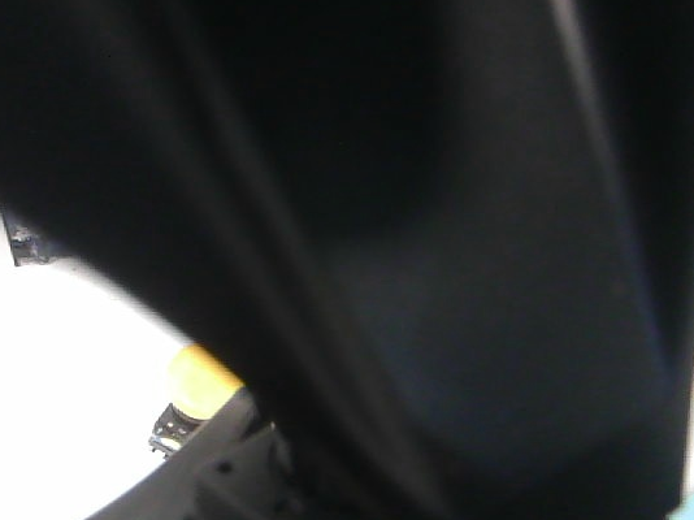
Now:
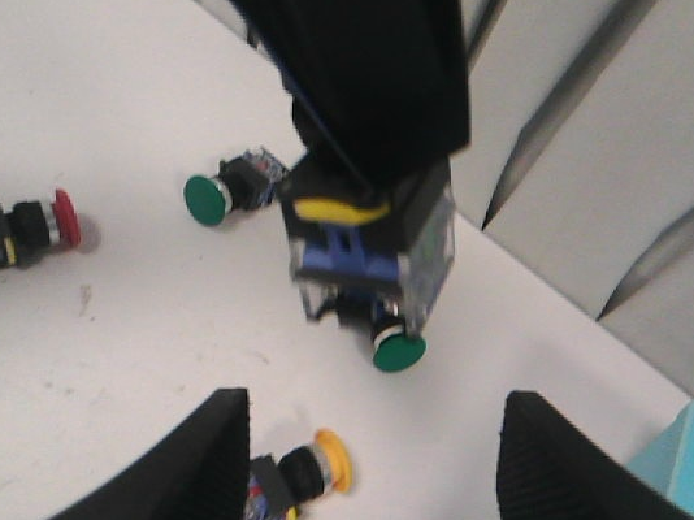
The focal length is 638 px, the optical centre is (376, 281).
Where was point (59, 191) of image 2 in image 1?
hidden
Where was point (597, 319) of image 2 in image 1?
hidden
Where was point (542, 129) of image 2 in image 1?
hidden
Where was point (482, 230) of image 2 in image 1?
hidden
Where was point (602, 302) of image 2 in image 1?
hidden
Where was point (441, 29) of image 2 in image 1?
moved
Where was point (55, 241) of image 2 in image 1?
hidden
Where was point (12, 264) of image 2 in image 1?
hidden
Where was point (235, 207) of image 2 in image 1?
hidden
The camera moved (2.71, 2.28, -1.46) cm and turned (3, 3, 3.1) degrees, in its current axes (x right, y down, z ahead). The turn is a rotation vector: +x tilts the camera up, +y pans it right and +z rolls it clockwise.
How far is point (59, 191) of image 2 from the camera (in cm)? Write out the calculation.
Same point in image 1: hidden, so can't triangulate
Estimated depth ≈ 40.9 cm
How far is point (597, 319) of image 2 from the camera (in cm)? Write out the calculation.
Same point in image 1: hidden, so can't triangulate
Estimated depth ≈ 56.4 cm
